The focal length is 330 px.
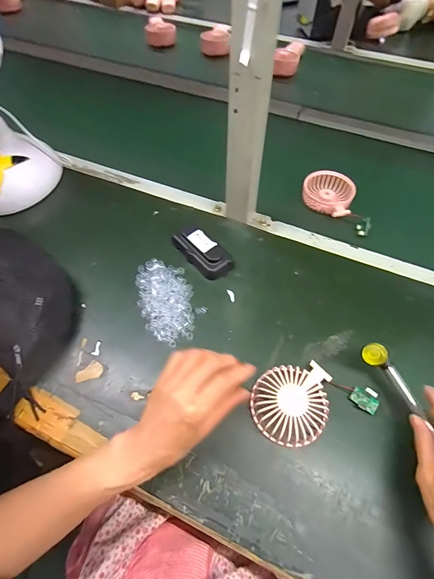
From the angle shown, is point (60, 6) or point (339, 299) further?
point (60, 6)

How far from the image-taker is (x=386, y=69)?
95.9cm

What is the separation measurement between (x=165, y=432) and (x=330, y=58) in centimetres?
111.5

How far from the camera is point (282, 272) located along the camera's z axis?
496 millimetres

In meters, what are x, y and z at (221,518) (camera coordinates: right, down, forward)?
(0.004, 0.237, 0.340)

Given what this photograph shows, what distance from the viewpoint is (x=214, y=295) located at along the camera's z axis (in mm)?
479

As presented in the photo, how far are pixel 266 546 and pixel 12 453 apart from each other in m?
0.342

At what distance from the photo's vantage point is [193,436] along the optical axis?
32.3 cm

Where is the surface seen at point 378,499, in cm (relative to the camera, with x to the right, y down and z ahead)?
(17.1, 22.2, 34.8)

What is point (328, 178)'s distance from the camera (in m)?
0.608

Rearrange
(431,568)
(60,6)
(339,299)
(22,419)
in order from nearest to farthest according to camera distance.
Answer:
(431,568) → (22,419) → (339,299) → (60,6)

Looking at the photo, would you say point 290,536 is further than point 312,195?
No

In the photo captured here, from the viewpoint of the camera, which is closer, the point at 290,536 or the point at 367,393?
the point at 290,536

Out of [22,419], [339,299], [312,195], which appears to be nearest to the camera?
[22,419]

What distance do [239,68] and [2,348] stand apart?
16.78 inches

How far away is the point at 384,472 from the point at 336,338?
0.524 feet

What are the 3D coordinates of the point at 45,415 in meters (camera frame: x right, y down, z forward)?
(-0.205, 0.151, 0.392)

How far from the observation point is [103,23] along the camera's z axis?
46.39 inches

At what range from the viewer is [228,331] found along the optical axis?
0.450 metres

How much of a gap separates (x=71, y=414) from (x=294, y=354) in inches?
11.33

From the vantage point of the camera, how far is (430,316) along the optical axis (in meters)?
0.437

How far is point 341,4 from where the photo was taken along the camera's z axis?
0.899m

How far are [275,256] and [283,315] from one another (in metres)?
0.102
